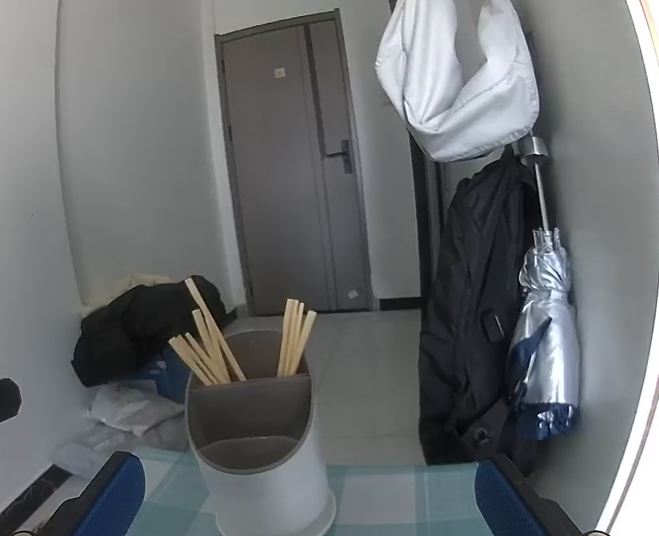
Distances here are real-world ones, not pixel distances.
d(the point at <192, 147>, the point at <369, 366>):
162.3 cm
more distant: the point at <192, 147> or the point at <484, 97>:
The point at <192, 147>
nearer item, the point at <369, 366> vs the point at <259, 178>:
The point at <369, 366>
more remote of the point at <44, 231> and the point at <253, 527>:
The point at <44, 231>
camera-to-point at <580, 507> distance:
30.9 cm
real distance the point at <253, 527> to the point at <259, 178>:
246.7 cm
